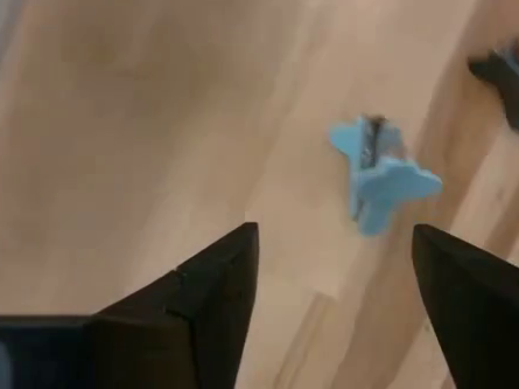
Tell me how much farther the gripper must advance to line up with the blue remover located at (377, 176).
4.7 cm
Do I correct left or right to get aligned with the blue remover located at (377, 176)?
right
